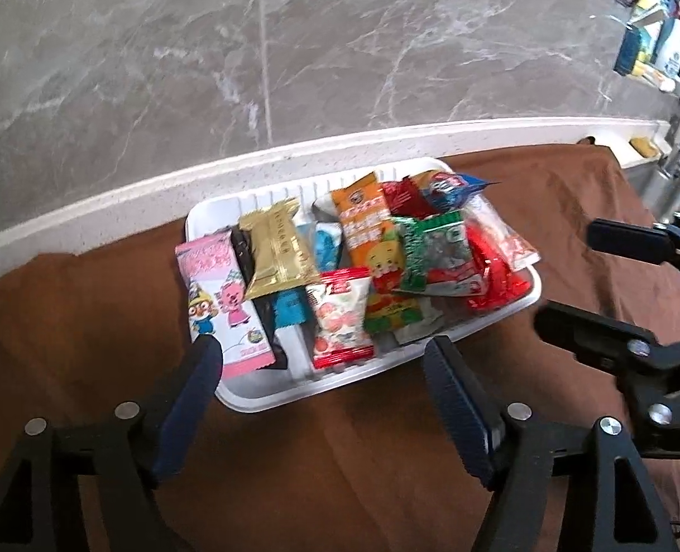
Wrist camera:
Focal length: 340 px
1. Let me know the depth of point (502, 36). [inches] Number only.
11.9
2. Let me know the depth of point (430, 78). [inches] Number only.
12.8
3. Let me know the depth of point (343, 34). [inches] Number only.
10.0
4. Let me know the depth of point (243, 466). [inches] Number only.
8.5
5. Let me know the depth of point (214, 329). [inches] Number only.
9.1
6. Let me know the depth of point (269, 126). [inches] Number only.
11.9
